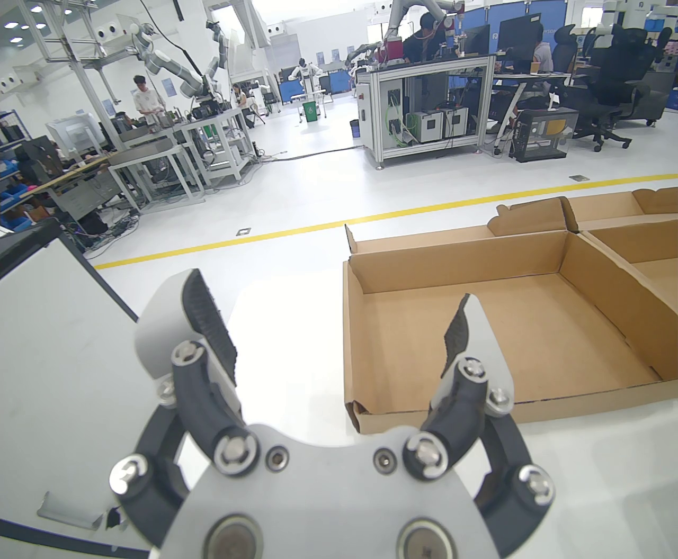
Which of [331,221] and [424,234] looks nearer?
[424,234]

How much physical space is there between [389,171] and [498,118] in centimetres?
141.7

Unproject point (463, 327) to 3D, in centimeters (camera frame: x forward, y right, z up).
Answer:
(9.8, 5.2, -1.7)

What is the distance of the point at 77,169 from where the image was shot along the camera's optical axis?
278.5cm

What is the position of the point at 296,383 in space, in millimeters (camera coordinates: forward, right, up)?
(308, -41, -123)

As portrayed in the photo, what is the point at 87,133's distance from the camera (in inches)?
112.90

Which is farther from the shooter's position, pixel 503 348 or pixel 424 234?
pixel 424 234

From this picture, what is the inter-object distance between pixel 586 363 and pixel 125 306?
736 mm

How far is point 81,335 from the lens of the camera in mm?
403

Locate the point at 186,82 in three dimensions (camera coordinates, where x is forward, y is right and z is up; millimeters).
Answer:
(2783, -1676, 2326)

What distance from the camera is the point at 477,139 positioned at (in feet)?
9.174

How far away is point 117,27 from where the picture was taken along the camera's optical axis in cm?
232.2

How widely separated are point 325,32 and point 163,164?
4.098 metres

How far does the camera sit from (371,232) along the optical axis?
1.962 m

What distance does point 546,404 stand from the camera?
0.189 meters

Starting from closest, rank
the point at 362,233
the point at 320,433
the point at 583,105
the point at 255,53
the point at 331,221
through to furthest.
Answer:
the point at 320,433 → the point at 362,233 → the point at 331,221 → the point at 583,105 → the point at 255,53

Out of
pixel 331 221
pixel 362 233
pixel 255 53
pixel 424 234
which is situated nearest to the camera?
pixel 424 234

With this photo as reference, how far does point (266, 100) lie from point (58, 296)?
22.971 feet

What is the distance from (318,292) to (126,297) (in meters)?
2.112

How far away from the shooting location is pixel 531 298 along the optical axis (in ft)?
1.088

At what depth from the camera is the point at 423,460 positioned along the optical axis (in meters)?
0.056

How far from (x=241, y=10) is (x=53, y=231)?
699.3cm

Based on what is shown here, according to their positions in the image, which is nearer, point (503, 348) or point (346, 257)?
point (503, 348)
